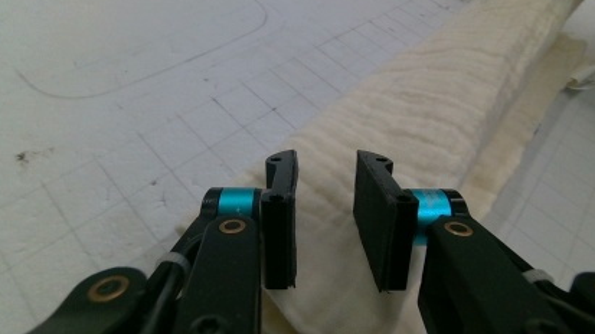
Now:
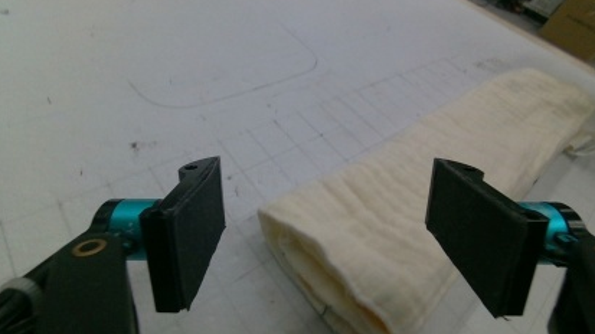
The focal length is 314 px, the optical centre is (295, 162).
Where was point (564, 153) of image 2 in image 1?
[565, 90]
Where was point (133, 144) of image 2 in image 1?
[20, 155]
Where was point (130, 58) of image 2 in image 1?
[18, 38]
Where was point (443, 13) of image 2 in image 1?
out of view
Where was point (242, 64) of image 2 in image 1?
[171, 29]
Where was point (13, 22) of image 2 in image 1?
out of view
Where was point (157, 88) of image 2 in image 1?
[57, 75]
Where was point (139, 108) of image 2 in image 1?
[30, 105]
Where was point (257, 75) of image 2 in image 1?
[190, 42]
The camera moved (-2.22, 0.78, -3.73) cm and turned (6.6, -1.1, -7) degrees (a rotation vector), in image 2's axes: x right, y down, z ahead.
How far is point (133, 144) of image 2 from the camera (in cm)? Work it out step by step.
In image 1: (20, 155)
Lens distortion: small
Without the rotation = (20, 155) rotated by (-6.6, 1.1, 7) degrees = (32, 158)
Parallax in x = 32 − 133 = -101 px
Pixels from centre = 32 − 295 = -263 px
Depth = (focal length × move right − pixels from centre × move ahead) ÷ parallax = (314 × (-2.22) − (-263) × (-3.73)) ÷ (-101) = (-697.08 − 980.99) ÷ (-101) = -1678.07 ÷ (-101) = 16.6 cm
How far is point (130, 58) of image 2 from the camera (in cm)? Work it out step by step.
In image 1: (18, 38)
Lens distortion: small
Without the rotation = (18, 38) rotated by (-6.6, 1.1, 7) degrees = (54, 50)
Parallax in x = 54 − 130 = -76 px
Pixels from centre = 54 − 295 = -241 px
Depth = (focal length × move right − pixels from centre × move ahead) ÷ parallax = (314 × (-2.22) − (-241) × (-3.73)) ÷ (-76) = (-697.08 − 898.93) ÷ (-76) = -1596.01 ÷ (-76) = 21.0 cm
